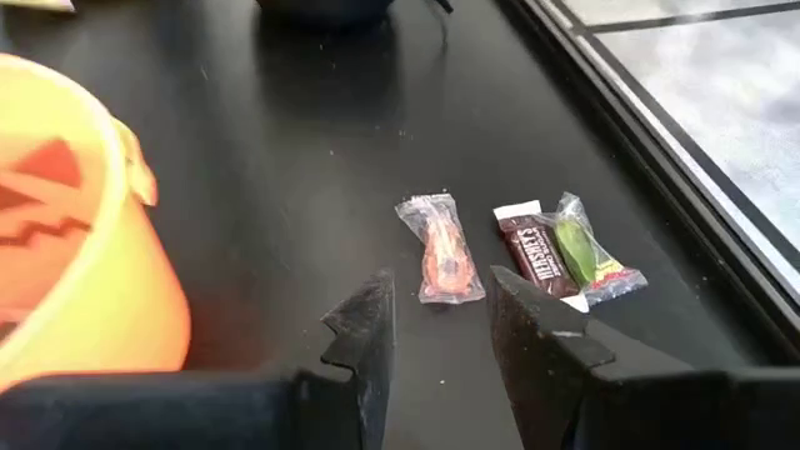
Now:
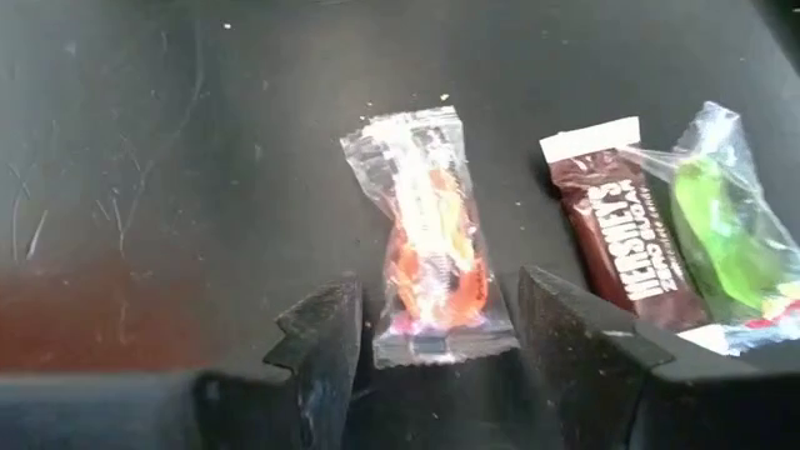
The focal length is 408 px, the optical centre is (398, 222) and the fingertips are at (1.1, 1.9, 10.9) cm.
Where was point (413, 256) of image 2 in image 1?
[435, 260]
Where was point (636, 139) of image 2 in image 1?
[539, 210]
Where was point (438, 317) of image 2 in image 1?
[449, 286]
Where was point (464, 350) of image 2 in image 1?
[462, 299]
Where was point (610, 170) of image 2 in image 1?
[527, 223]
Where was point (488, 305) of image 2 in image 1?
[472, 282]
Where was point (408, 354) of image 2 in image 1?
[435, 299]
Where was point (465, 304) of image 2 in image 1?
[461, 281]
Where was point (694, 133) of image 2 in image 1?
[561, 206]
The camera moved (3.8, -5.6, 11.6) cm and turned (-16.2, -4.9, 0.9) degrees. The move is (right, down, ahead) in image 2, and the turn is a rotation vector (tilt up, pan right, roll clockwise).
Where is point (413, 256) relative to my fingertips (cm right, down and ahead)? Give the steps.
In image 1: (435, 260)
Lens distortion: small
Without the rotation = (435, 260) rotated by (16.2, 4.9, -0.9) degrees = (471, 142)
Shift in y = 142 - 256 = -114 px
Pixels from centre = 142 - 222 = -80 px
Depth = (focal length * move down - pixels from centre * move ahead) / shift = (408 * (-5.6) - (-80) * 11.6) / (-114) = (-2284.8 - (-928)) / (-114) = -1356.8 / (-114) = 11.9 cm
Right of the camera = (x - centre x) * depth / focal length = (413 - 398) * 11.9 / 408 = 0.4 cm
Down from the camera = (y - centre y) * depth / focal length = (256 - 222) * 11.9 / 408 = 1.0 cm
Offset = (right, down, depth) - fingertips = (0.4, 1.0, 11.9) - (1.1, 1.9, 10.9) = (-0.7, -0.9, 1.0) cm
Between the fingers? maybe
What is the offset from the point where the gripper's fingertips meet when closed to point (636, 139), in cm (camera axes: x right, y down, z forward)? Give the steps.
In image 1: (539, 210)
Lens distortion: small
Without the rotation = (539, 210) rotated by (16.2, 4.9, -0.9) degrees = (587, 85)
Shift in y = 85 - 139 = -54 px
Pixels from centre = 85 - 222 = -137 px
Depth = (focal length * move down - pixels from centre * move ahead) / shift = (408 * (-5.6) - (-137) * 11.6) / (-54) = (-2284.8 - (-1589.2)) / (-54) = -695.6 / (-54) = 12.9 cm
Right of the camera = (x - centre x) * depth / focal length = (636 - 398) * 12.9 / 408 = 7.5 cm
Down from the camera = (y - centre y) * depth / focal length = (139 - 222) * 12.9 / 408 = -2.6 cm
Offset = (right, down, depth) - fingertips = (7.5, -2.6, 12.9) - (1.1, 1.9, 10.9) = (6.4, -4.5, 2.0) cm
Between the fingers? no
